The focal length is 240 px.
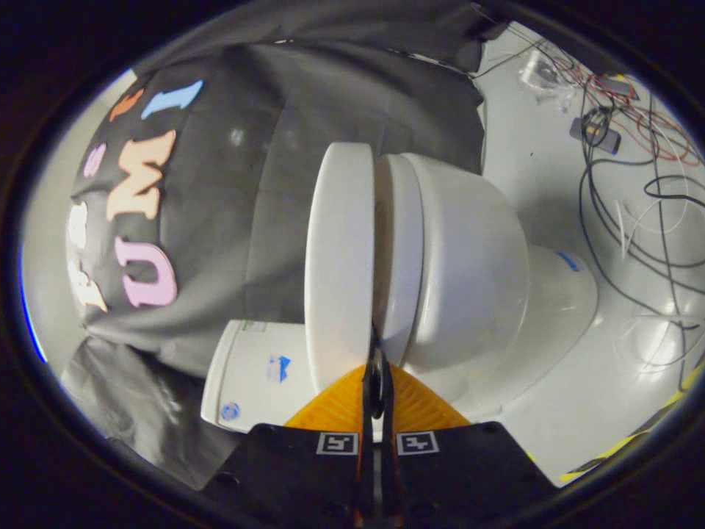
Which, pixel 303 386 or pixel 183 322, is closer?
pixel 303 386

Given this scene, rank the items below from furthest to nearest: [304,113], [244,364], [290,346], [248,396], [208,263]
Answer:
1. [208,263]
2. [304,113]
3. [290,346]
4. [244,364]
5. [248,396]

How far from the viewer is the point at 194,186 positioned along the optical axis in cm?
62.7

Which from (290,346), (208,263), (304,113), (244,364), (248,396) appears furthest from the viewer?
(208,263)

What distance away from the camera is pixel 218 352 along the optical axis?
47.6 cm

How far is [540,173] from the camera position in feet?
1.262

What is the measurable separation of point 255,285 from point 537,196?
83.2 cm

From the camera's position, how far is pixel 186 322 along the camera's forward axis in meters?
0.735

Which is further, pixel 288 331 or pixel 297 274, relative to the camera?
pixel 297 274

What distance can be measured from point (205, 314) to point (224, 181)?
1.710 ft

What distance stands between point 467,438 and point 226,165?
0.843 metres

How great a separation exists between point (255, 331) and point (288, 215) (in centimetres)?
38.5

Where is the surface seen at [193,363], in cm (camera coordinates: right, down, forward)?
(-69.2, 45.7, 76.6)

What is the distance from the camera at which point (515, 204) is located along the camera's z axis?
47.3cm

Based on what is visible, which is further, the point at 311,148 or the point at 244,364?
the point at 311,148

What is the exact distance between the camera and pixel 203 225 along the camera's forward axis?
66.7 cm

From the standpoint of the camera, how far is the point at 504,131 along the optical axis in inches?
19.53

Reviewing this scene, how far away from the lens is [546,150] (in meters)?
0.359

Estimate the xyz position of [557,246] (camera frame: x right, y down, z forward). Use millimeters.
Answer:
(399, -47, 347)

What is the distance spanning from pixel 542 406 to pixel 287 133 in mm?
1033

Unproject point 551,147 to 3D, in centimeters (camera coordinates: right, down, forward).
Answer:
(44.2, -32.5, 34.1)

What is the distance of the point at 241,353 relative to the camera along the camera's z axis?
19.03 inches

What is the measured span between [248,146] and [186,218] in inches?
13.02
